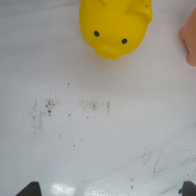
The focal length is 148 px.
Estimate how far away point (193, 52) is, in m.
0.242
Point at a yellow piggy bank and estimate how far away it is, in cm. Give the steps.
Pixel: (115, 17)
Opposite edges: (79, 19), (151, 19)
Size in the image = 151 − 79 = 72 px
Real size ≈ 8.9 cm
Distance = focal length × real size / size in the image = 148 × 8.9 / 72 = 18.3 cm
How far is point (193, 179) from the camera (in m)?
0.269
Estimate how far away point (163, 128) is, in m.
0.266
